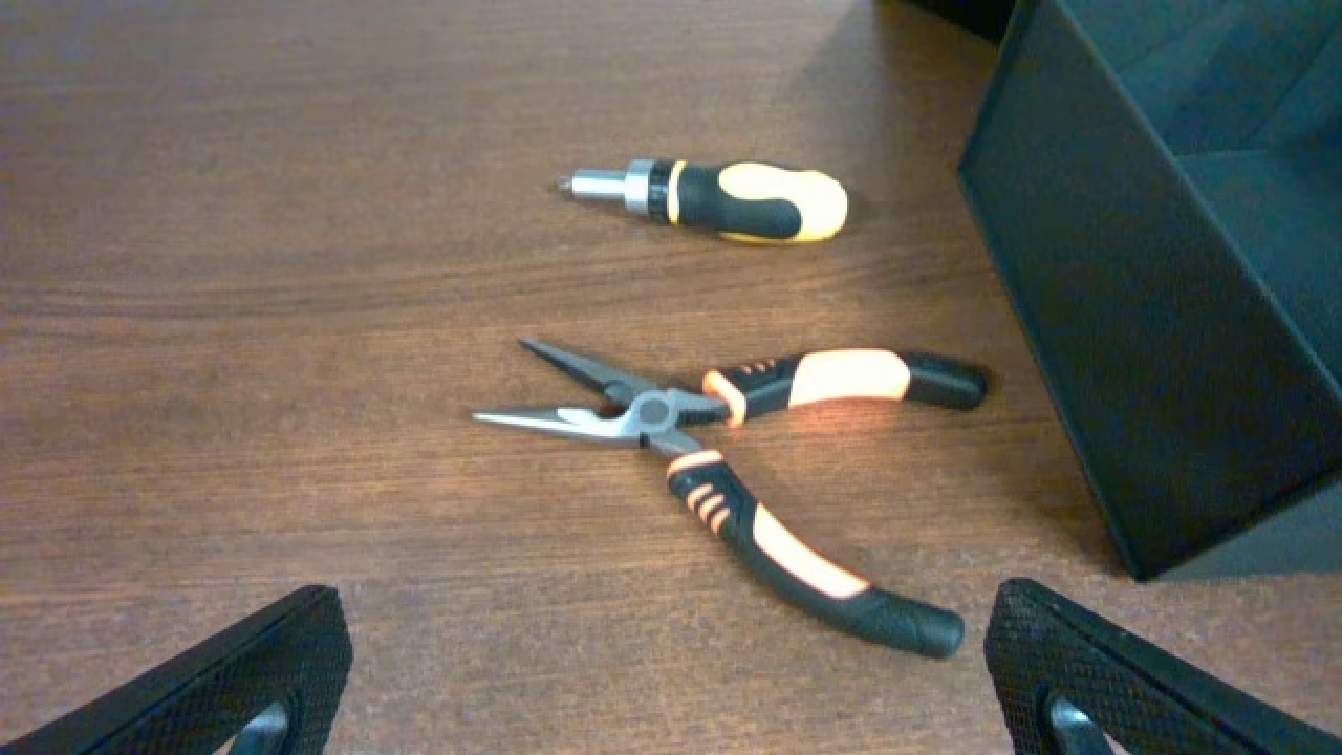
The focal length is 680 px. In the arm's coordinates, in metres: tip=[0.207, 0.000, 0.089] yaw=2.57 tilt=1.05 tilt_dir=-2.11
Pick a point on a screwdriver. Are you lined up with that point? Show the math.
Screwdriver: pixel (762, 202)
Spot straight below the gripper: (683, 724)
Offset right in the image ≈ 0.030 m
Offset up in the image ≈ 0.170 m
Image right, in the arm's axes = (cos(yaw), sin(yaw)) = (cos(2.57), sin(2.57)) = (-0.841, 0.541)
Image up, in the arm's axes = (-sin(yaw), cos(yaw)) = (-0.541, -0.841)
Move = offset right × image right + offset up × image up = 0.030 × (-0.841, 0.541) + 0.170 × (-0.541, -0.841) = (-0.117, -0.127) m
New position = tip + move = (0.207, 0.000) + (-0.117, -0.127) = (0.090, -0.127) m
Length of the move = √((-0.117)² + (-0.127)²) = 0.173 m
Lined up (within 0.02 m)? 0.173 ≥ 0.02, so no
